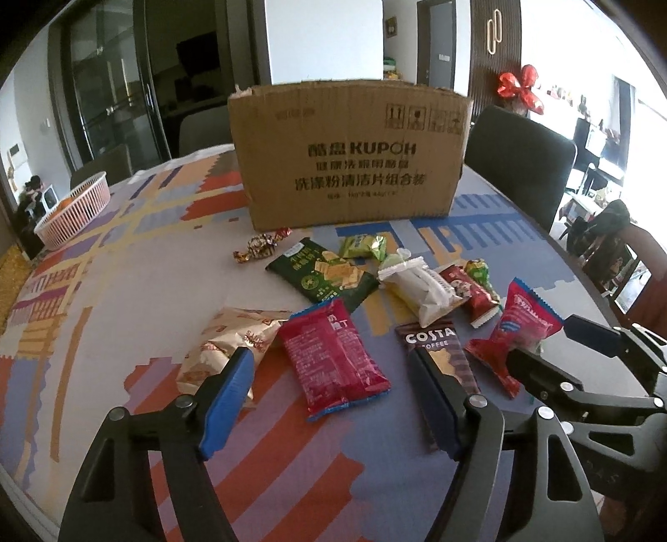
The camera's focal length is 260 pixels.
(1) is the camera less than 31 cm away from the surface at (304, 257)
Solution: yes
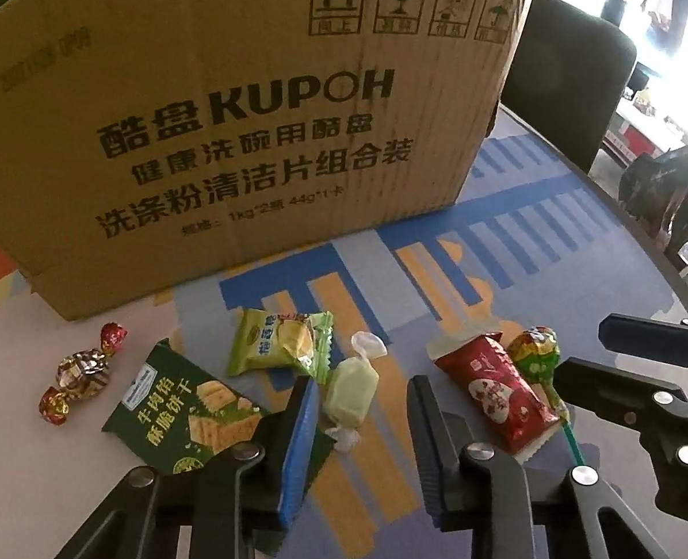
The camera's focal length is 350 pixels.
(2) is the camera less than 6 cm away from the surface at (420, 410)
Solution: no
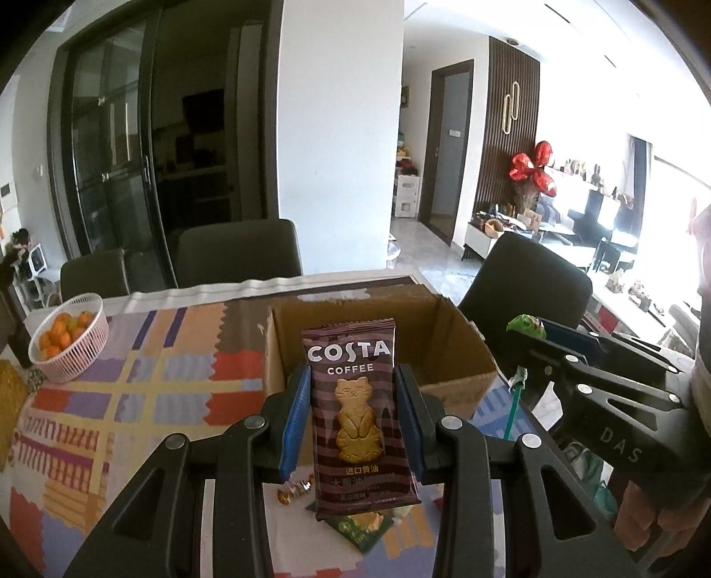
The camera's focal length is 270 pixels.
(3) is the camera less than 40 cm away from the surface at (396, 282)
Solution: no
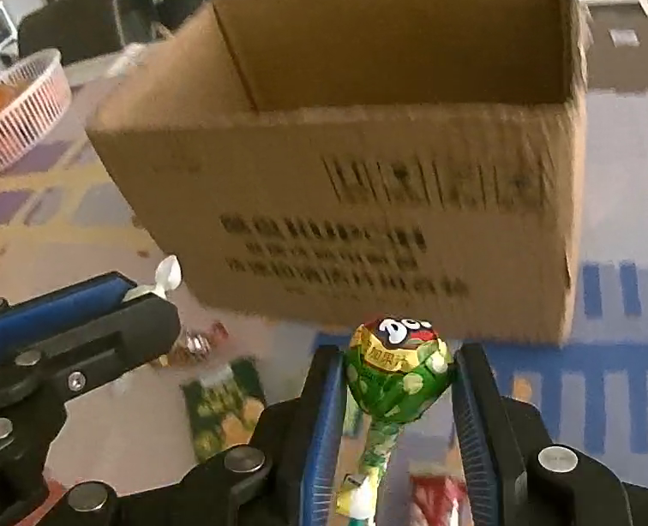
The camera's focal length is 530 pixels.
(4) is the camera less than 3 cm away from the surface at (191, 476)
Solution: no
